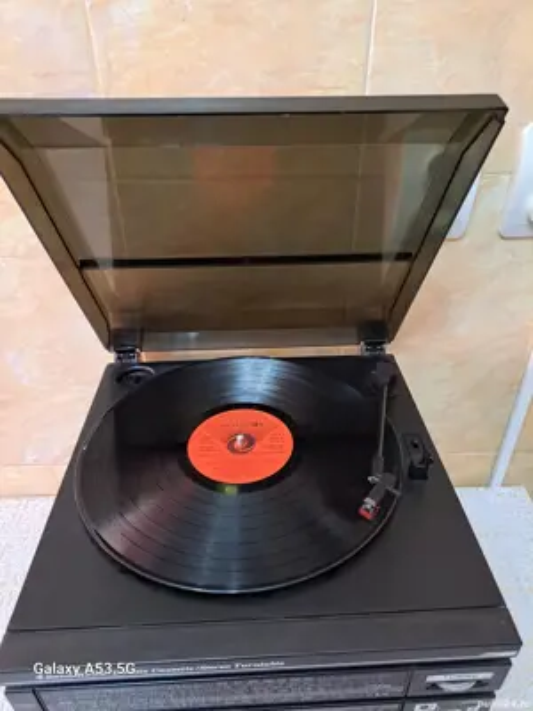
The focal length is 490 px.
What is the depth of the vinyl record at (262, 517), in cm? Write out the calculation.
Endpoints: (75, 490), (399, 490)
True size ~ 31.8 cm
Apparent size = 399 - 75 = 324 px
Depth = focal length * true size / apparent size = 490 * 31.8 / 324 = 48.1 cm
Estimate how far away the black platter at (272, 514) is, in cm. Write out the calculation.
Endpoints: (77, 498), (396, 500)
True size ~ 31.2 cm
Apparent size = sqrt((396 - 77)**2 + (500 - 498)**2) = 319 px
Depth = focal length * true size / apparent size = 490 * 31.2 / 319 = 47.9 cm
